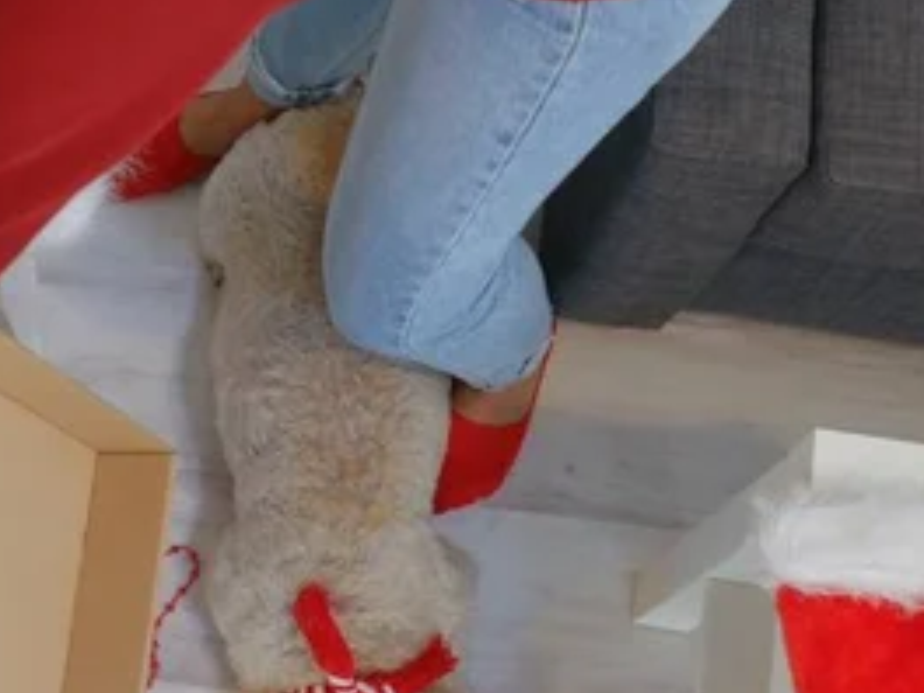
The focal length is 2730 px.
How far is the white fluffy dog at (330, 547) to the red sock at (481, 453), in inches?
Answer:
about 6.7 in
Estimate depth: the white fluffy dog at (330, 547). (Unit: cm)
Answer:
about 214.0 cm
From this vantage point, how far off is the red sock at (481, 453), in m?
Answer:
about 2.219 m
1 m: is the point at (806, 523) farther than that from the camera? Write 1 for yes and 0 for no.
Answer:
1
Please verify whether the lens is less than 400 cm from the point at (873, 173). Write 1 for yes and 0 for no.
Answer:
1
